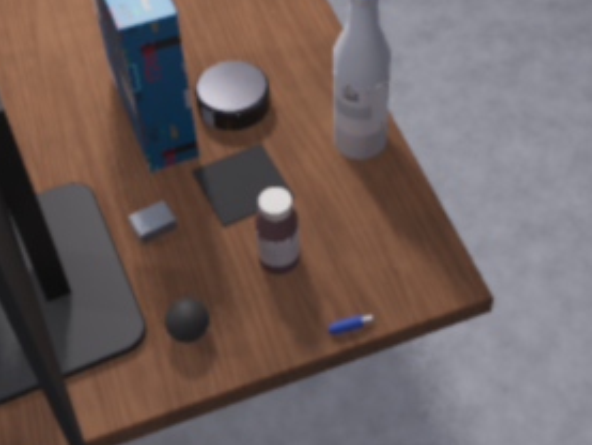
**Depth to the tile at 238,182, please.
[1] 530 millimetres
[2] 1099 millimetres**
2

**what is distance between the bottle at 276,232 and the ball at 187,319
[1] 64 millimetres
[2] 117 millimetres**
2

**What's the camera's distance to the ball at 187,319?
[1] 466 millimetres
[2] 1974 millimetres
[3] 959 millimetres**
3

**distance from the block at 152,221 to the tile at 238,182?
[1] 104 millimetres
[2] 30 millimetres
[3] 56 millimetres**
1

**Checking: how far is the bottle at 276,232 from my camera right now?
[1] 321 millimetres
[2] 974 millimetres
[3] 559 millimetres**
2

